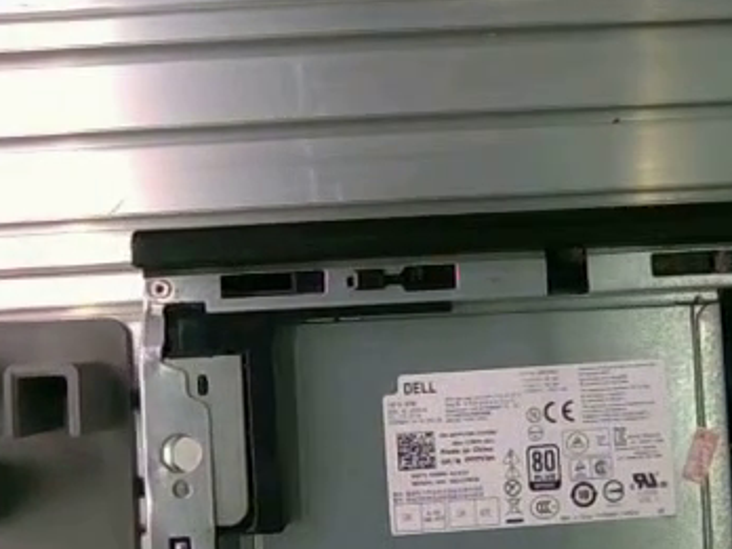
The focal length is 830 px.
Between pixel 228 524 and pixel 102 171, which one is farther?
pixel 102 171

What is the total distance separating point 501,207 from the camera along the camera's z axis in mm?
387

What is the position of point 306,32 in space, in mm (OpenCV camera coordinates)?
(-28, -112, 392)

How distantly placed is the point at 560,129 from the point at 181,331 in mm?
241

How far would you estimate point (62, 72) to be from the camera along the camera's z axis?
0.387 metres

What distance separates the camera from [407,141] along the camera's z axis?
0.389m

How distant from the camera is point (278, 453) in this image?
0.209 meters

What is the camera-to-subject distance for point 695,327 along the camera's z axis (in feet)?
0.733

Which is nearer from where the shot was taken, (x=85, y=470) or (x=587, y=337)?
(x=587, y=337)

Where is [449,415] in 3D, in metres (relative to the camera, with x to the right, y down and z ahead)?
(0.022, 0.038, 0.220)

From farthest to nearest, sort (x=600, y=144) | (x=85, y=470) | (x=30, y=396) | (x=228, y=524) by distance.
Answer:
(x=600, y=144), (x=85, y=470), (x=30, y=396), (x=228, y=524)

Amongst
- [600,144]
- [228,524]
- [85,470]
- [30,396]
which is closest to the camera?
[228,524]

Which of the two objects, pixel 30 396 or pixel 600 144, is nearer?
pixel 30 396

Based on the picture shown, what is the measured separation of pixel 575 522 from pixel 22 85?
12.31 inches

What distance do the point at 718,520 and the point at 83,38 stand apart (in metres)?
0.332

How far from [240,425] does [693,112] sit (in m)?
0.285

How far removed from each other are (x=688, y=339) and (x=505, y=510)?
67 mm

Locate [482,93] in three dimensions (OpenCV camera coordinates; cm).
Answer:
(5.4, -8.4, 39.1)

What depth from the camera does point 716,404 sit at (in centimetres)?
22.2

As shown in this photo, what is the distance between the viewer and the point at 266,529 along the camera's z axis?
0.677 ft

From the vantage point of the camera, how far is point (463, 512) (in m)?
0.218

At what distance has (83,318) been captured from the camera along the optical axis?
0.374 meters

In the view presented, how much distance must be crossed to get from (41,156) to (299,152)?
4.68 inches
